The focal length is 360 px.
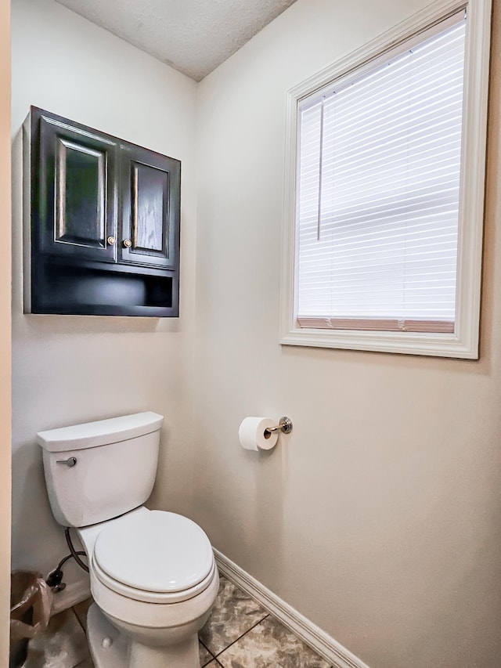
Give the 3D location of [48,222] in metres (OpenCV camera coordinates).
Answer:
(-0.76, -0.42, 1.37)

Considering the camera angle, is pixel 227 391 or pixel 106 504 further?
pixel 227 391

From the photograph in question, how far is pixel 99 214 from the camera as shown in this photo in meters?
1.49

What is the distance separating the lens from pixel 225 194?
5.98ft

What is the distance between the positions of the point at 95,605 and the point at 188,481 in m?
0.69

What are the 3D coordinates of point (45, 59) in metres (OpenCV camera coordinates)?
(-0.84, -1.13, 1.50)

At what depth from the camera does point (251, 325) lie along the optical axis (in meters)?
1.71

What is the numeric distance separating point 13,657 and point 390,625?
130 cm

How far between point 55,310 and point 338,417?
117cm

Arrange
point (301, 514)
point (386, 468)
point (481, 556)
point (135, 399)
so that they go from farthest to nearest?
1. point (135, 399)
2. point (301, 514)
3. point (386, 468)
4. point (481, 556)

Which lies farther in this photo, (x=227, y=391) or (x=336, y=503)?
(x=227, y=391)

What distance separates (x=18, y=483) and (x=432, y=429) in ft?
5.19

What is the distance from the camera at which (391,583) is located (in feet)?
3.98

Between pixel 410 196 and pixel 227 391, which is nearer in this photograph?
pixel 410 196

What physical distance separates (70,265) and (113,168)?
1.46 feet

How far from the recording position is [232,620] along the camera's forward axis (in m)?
1.56

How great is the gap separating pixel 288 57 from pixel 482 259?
118 centimetres

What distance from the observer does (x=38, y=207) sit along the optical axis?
53.1 inches

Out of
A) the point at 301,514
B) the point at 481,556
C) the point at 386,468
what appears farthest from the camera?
the point at 301,514

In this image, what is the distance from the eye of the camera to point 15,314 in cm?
146

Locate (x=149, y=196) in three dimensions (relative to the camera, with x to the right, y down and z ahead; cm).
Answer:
(-45, -62, 164)

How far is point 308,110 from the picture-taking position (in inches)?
58.1

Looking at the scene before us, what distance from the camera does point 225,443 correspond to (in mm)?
1857
